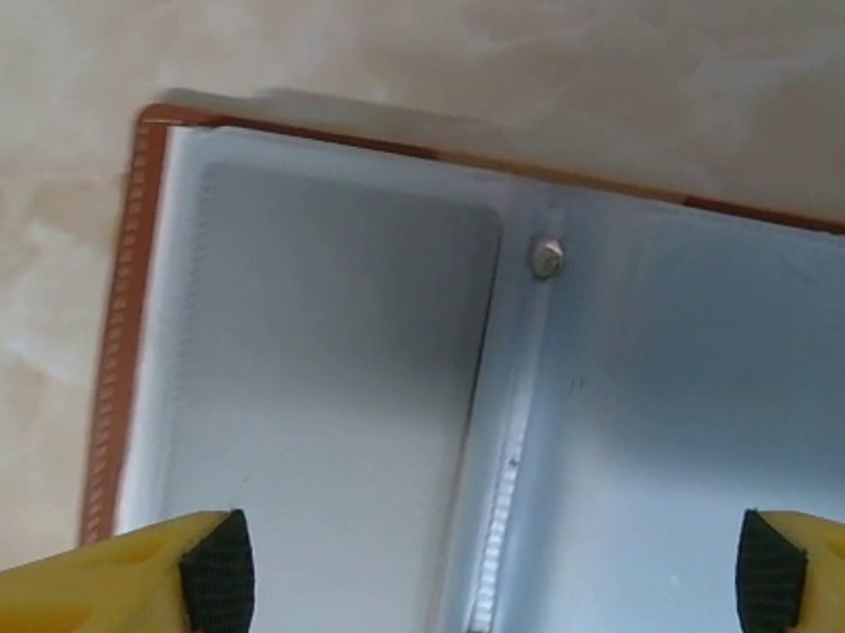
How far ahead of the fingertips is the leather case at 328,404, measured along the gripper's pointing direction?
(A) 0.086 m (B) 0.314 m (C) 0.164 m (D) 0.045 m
D
